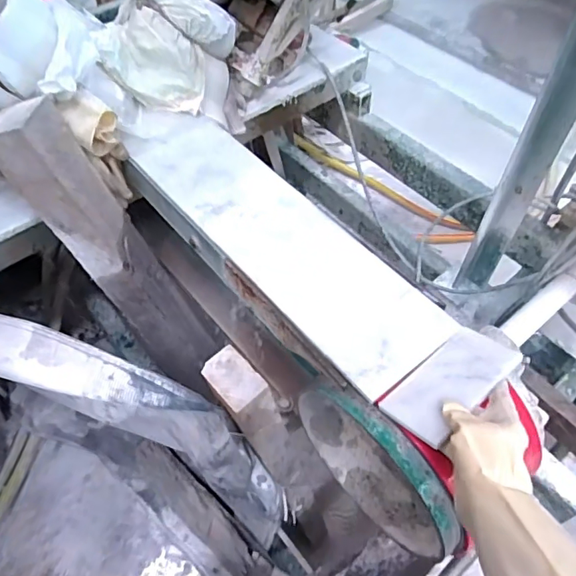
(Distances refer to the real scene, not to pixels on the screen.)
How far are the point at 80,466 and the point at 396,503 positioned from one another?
32.12 inches

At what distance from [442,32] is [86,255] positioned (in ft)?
7.01

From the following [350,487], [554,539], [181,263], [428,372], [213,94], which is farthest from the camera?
[181,263]

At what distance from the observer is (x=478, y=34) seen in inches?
88.35

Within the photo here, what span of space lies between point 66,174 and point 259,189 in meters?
0.27

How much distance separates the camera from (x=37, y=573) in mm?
1082

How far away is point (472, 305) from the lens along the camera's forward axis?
3.388 feet

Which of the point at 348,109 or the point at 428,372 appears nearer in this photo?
the point at 428,372

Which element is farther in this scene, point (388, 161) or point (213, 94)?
point (388, 161)

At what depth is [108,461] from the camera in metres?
1.21

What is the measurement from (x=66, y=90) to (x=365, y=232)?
3.174 ft

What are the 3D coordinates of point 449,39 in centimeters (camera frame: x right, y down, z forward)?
(74.6, -114.4, 231.0)

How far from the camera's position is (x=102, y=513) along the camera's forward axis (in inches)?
45.67

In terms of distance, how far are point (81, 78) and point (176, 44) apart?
0.16 metres

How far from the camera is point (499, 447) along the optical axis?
422 mm

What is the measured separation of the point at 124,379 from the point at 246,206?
285mm

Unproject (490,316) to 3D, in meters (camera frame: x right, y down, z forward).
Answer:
(0.415, 0.058, 1.027)

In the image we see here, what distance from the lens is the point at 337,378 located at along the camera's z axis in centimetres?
55.8

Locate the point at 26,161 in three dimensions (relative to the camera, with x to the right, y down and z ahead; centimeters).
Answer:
(-34.3, -16.6, 65.9)

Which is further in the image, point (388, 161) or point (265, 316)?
point (388, 161)

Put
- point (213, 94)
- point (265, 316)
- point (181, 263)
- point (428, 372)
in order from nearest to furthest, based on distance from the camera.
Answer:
1. point (428, 372)
2. point (265, 316)
3. point (213, 94)
4. point (181, 263)

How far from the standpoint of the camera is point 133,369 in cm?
67.1

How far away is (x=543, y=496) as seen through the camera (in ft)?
2.48
